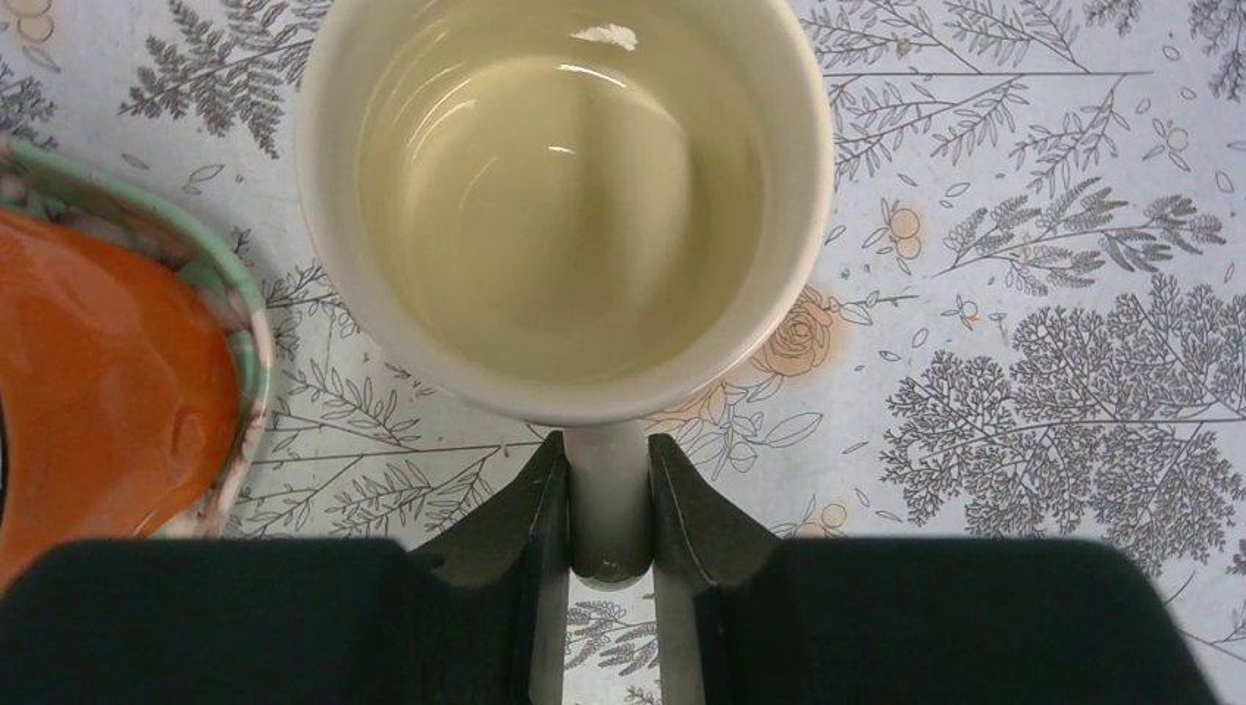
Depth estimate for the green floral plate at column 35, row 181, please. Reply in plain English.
Approximately 0.158 m.
